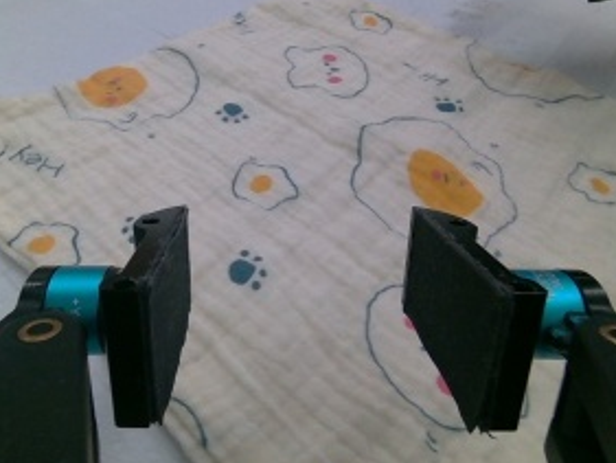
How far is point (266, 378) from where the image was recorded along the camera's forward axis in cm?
15.1

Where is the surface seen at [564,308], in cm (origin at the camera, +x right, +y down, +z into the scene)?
(4.0, 1.2, 8.1)

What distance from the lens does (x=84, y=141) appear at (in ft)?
0.704

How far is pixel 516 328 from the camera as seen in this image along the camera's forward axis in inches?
2.93

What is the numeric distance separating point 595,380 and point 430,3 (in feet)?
1.159

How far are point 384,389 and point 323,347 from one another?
0.023 meters

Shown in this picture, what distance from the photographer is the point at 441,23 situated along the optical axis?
13.37 inches

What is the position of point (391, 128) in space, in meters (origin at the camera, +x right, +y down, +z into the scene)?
(0.042, -0.053, 0.249)

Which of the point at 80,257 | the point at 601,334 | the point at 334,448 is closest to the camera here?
the point at 601,334

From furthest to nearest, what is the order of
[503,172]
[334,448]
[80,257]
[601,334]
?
[503,172]
[80,257]
[334,448]
[601,334]

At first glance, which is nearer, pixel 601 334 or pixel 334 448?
pixel 601 334

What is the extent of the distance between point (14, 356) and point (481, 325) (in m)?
0.069

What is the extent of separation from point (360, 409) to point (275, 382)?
0.089ft

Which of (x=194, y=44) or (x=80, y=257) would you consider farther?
(x=194, y=44)

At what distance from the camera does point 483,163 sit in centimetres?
23.9

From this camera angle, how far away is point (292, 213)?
0.655 ft

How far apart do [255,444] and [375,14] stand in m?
0.301

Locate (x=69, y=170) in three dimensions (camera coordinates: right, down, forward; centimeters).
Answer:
(-10.7, -2.7, 20.1)

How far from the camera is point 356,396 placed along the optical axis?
15.2 cm

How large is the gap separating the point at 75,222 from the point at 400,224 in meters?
0.133

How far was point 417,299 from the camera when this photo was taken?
10.5cm

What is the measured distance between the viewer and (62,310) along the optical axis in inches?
2.88

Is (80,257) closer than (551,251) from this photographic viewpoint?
Yes
